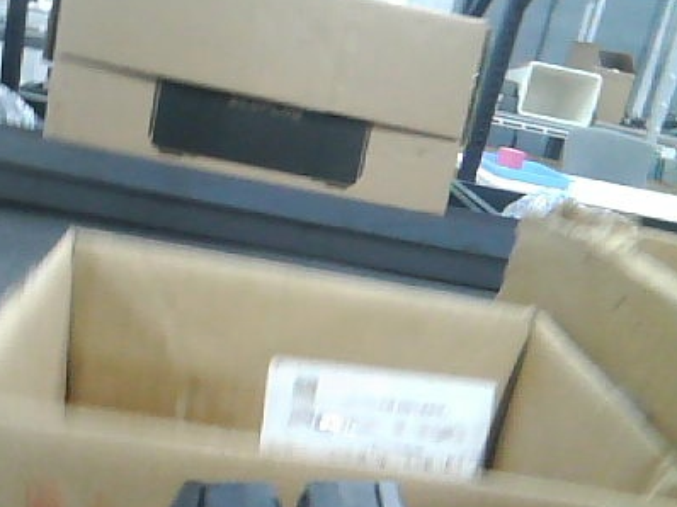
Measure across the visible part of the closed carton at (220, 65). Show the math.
Actual size ≈ 48.1 cm
Opposite edges: (53, 31), (467, 115)
Size in pixels = √((467 − 53)² + (115 − 31)²) = 422 px
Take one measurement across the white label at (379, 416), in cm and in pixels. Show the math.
Actual size ≈ 10.5 cm
Opposite edges: (264, 401), (493, 431)
Size in pixels = √((493 − 264)² + (431 − 401)²) = 231 px
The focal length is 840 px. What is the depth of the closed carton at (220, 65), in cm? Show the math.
Distance = focal length × actual size / size in pixels = 840 × 48.1 / 422 = 95.7 cm
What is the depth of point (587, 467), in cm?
30.5
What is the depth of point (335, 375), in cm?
33.9
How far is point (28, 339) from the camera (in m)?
0.291
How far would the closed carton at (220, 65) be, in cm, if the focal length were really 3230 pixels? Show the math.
Distance = focal length × actual size / size in pixels = 3230 × 48.1 / 422 = 368.2 cm
